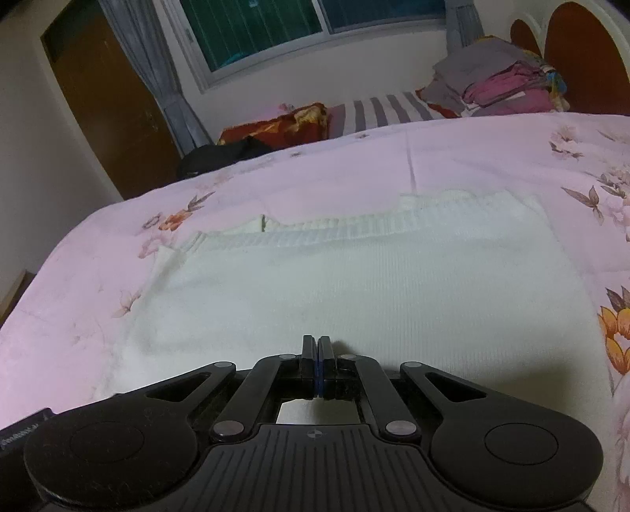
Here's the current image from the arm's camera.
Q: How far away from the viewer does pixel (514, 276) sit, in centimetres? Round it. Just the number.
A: 18
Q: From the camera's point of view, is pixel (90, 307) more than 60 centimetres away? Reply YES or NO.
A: NO
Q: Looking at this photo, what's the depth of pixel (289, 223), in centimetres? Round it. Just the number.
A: 31
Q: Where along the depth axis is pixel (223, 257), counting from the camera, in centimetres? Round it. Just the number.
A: 30
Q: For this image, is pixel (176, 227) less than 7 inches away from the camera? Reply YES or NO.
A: NO
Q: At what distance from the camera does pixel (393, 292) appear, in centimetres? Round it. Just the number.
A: 21
